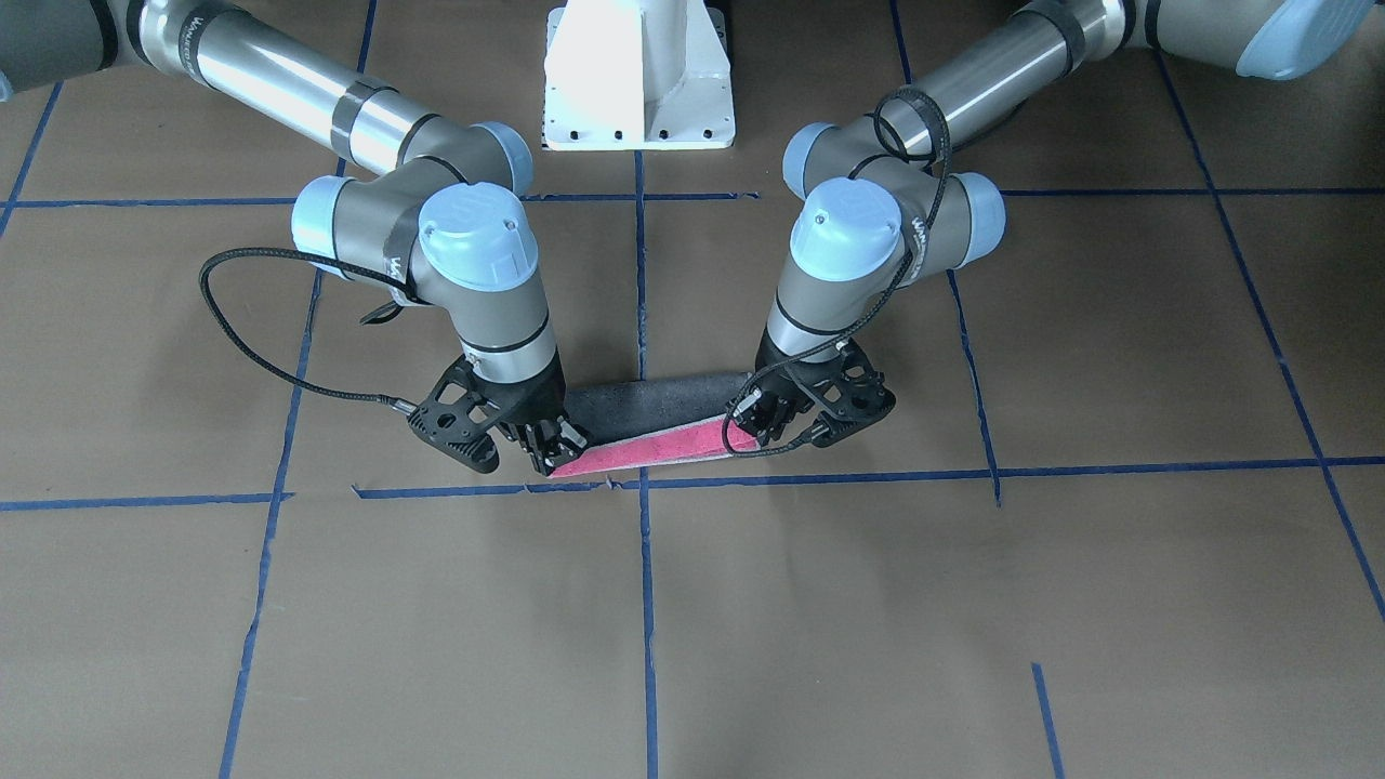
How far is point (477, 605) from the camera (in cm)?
77.7
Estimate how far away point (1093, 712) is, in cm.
75.4
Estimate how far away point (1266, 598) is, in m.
0.813
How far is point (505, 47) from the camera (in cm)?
109.4
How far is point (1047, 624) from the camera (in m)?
0.789
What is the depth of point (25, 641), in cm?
74.3
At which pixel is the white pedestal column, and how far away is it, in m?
(619, 75), 1.005 m
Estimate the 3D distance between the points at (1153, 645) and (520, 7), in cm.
118.1
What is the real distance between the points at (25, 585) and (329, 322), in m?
0.395
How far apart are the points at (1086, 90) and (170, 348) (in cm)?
129.0
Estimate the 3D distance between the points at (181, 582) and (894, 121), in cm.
85.2
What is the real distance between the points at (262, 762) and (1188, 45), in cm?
111.7
